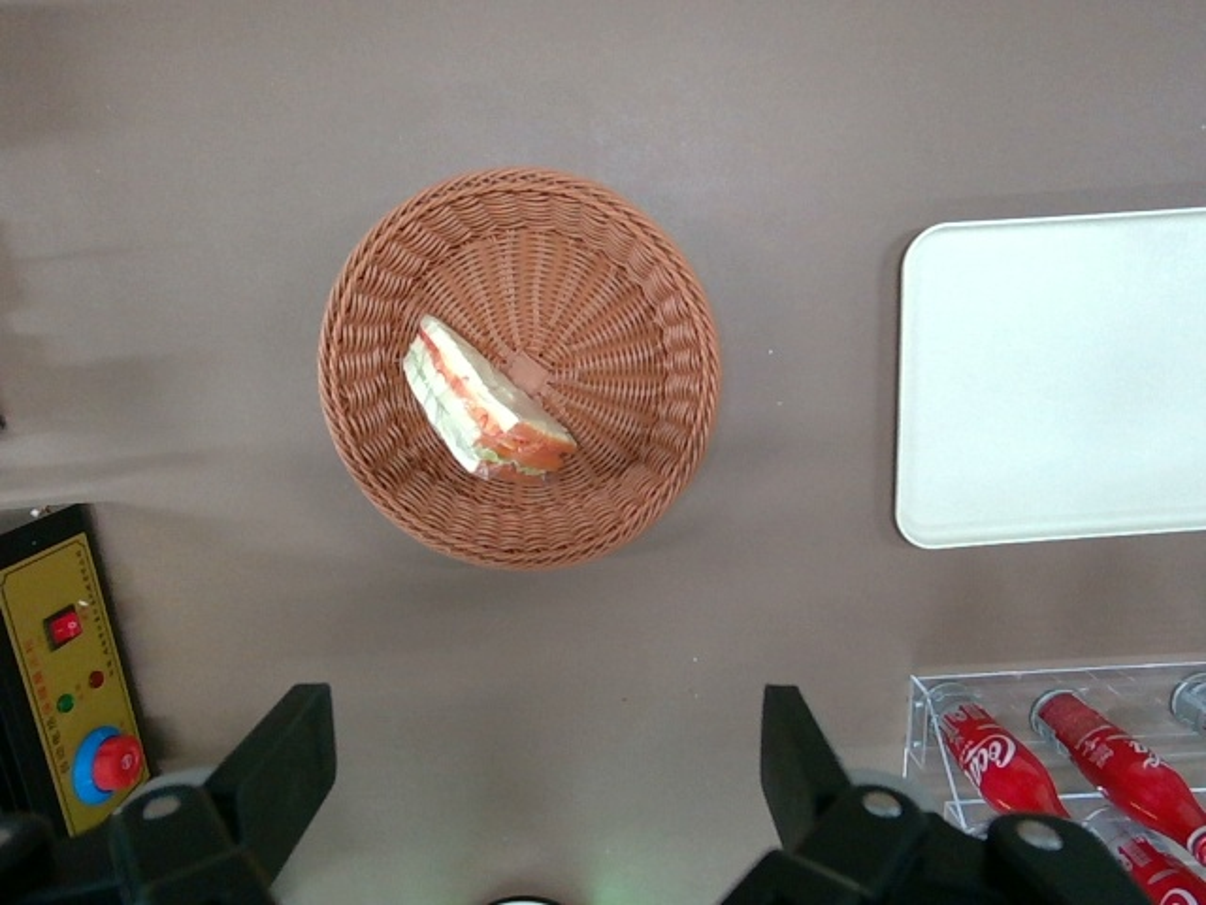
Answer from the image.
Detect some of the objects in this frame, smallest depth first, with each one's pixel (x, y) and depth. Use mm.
1. wrapped sandwich: [494, 428]; 472 mm
2. red soda bottle: [1003, 770]; 548 mm
3. yellow black control box: [72, 751]; 560 mm
4. red soda bottle: [1129, 773]; 561 mm
5. brown wicker basket: [585, 302]; 561 mm
6. white tray: [1052, 385]; 594 mm
7. clear plastic bin: [1137, 698]; 666 mm

